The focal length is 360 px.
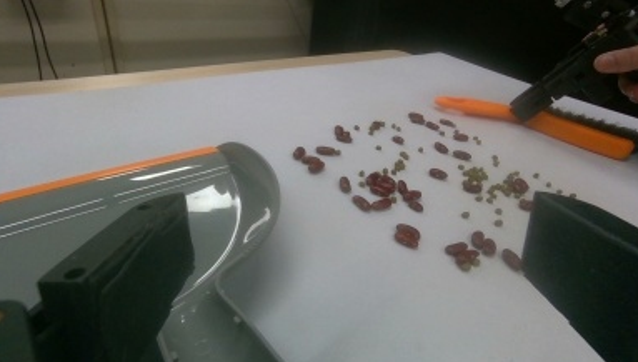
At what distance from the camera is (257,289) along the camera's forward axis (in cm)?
18.0

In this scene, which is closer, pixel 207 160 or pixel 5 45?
pixel 207 160

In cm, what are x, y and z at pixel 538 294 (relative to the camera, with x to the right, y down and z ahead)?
(12.4, 6.4, 20.2)

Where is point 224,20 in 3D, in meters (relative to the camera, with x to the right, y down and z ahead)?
(-0.393, -0.662, 1.490)

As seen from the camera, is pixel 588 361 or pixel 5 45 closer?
pixel 588 361

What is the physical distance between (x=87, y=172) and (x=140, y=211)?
196 mm

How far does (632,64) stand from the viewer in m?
0.327

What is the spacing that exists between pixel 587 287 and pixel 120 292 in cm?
9.0

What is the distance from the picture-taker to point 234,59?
1.596 metres

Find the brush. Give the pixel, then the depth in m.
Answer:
(568, 129), 0.392 m

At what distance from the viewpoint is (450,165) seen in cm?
31.5

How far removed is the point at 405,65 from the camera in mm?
573

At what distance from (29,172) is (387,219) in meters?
0.236

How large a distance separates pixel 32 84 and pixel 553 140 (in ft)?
1.903

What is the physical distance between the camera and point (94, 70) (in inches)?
50.17

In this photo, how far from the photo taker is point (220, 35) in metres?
1.510

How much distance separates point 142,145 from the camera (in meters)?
0.276

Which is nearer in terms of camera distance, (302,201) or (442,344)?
(442,344)
